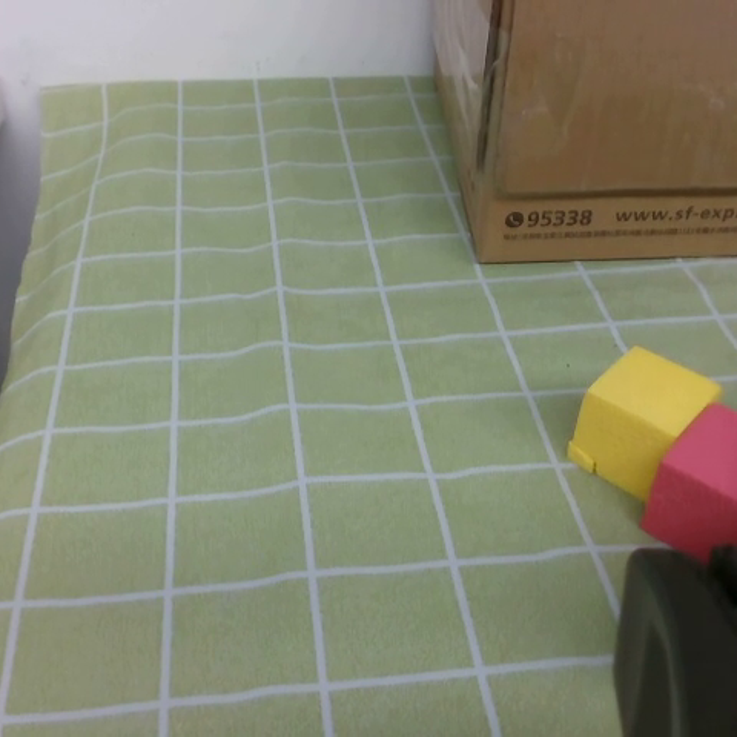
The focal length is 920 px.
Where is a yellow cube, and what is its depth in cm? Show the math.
Position in the image: (647, 398)
Edges: (596, 474), (675, 364)
Size in pixels = √((675 − 596)² + (474 − 364)²) = 135 px
Physical size ≈ 5.0 cm
Distance from the camera = focal length × physical size / size in pixels = 920 × 5.0 / 135 = 34.1 cm
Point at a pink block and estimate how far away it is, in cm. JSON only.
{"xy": [728, 472], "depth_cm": 30.7}
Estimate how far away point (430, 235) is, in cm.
48.9
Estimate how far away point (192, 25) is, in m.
0.607
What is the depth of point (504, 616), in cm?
31.1
